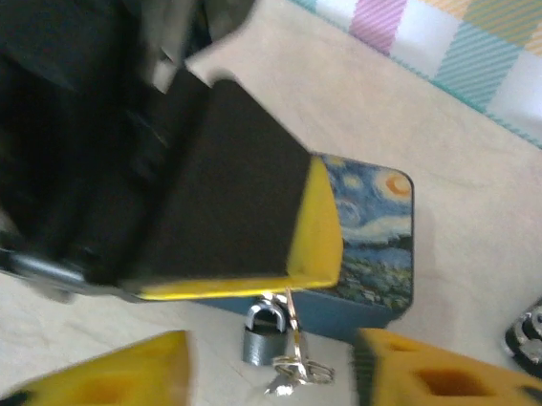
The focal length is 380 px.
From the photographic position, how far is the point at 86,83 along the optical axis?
65 millimetres

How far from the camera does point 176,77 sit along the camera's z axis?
0.322 ft

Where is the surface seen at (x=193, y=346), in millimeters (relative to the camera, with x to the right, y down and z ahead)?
(-59, 110, 285)

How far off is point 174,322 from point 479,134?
1.395 ft

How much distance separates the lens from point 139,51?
0.08 metres

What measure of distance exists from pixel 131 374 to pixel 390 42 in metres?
0.64

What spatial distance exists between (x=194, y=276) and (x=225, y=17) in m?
0.11

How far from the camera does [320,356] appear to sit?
286mm

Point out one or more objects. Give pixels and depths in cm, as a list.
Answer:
- tiny grey padlock [265,332]: 26.5 cm
- blue painted tin [373,230]: 27.2 cm

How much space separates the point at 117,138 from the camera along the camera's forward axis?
0.293ft

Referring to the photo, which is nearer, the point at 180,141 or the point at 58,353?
the point at 180,141

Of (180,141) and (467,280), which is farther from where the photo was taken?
(467,280)

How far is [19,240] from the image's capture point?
77 millimetres

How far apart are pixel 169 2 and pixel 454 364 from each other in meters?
0.10

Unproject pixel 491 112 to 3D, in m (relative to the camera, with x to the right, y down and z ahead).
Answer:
(0.306, -0.126, 0.521)

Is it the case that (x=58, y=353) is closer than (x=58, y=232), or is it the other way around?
(x=58, y=232)

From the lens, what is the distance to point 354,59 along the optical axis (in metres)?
0.57

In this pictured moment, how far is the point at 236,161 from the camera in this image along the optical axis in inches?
3.69
